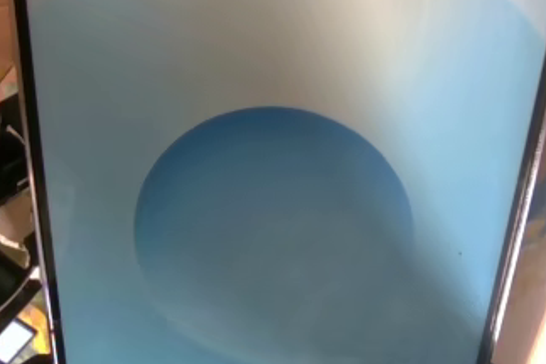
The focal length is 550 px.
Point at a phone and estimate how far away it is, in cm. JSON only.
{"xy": [292, 44], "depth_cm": 7.0}
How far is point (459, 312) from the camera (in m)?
0.082
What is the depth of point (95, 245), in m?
0.081
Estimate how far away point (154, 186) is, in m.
0.077
